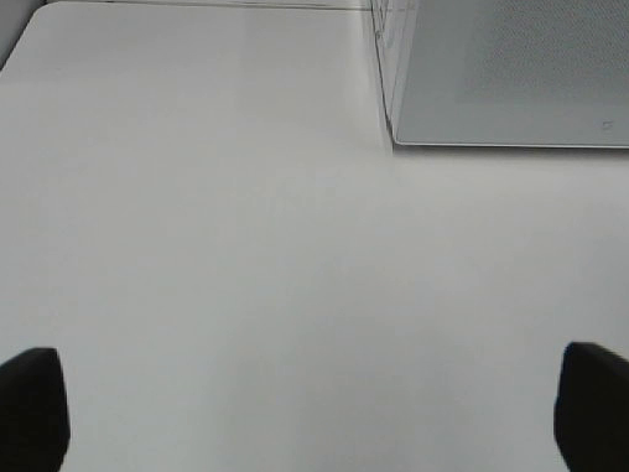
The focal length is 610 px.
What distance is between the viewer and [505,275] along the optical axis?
0.440m

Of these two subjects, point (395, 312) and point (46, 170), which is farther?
point (46, 170)

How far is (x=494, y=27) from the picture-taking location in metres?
0.431

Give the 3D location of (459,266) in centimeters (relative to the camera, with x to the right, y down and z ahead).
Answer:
(10.6, 2.2, 44.4)

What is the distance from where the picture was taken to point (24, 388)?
10.3 centimetres

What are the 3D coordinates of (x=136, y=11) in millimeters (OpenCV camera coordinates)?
(-195, -246, 673)

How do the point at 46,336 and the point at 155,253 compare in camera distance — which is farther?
the point at 155,253

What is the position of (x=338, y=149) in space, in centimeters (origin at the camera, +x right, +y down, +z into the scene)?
(2.1, -7.5, 52.9)

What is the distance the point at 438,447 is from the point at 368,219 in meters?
0.182

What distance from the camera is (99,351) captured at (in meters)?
0.390

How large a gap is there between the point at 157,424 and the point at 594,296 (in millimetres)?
302

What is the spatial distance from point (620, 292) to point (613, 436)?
36.7 cm

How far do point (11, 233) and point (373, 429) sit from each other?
0.299 metres

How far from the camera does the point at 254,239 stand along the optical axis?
457 millimetres

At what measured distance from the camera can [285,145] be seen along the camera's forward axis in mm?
530

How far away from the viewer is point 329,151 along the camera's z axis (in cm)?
52.6

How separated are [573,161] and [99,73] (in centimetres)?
44.5

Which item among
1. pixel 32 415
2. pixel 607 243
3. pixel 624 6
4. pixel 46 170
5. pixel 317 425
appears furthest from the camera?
pixel 46 170

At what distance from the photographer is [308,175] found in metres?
0.506

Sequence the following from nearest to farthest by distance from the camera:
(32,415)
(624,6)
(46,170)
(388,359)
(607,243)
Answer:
(32,415), (388,359), (624,6), (607,243), (46,170)

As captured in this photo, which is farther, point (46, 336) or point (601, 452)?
point (46, 336)

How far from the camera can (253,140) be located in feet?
1.753

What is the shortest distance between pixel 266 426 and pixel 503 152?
1.027 feet
